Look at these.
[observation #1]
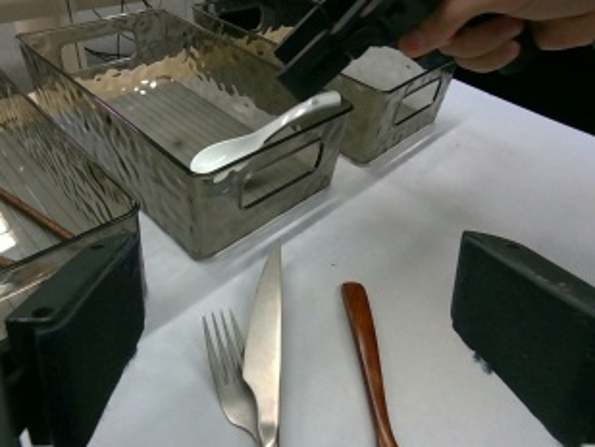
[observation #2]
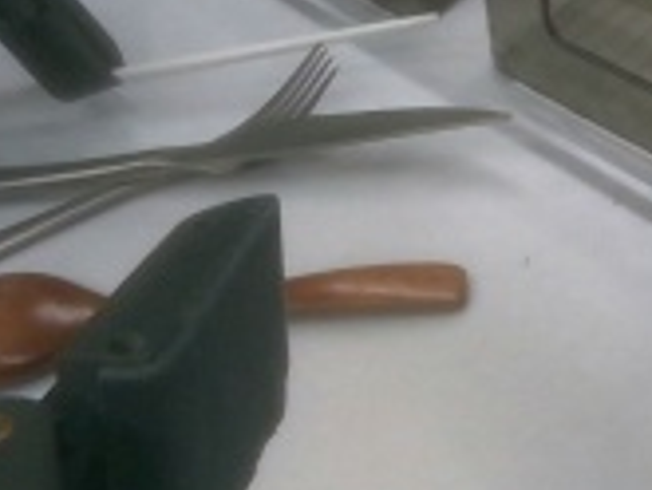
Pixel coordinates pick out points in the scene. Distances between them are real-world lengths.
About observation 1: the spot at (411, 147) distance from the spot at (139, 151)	28cm.
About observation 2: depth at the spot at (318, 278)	27cm.
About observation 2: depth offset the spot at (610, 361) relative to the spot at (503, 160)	-6cm.
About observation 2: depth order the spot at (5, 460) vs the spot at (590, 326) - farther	The spot at (590, 326).
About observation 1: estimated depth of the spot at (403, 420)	23cm.
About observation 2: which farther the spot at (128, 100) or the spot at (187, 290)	The spot at (128, 100).
